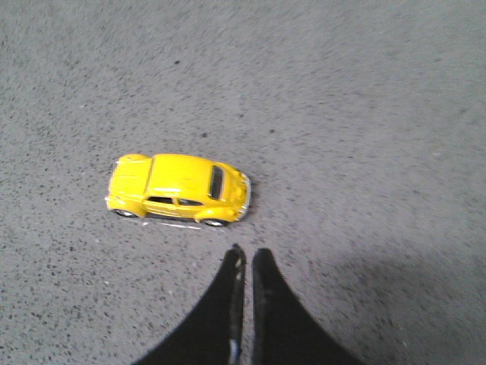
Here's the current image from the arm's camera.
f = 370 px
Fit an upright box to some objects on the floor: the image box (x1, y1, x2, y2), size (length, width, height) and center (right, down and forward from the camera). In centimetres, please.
yellow toy car: [105, 154, 251, 227]; [10.5, 4.5, 3.6]; [-4.8, 0.5, 28.5] cm

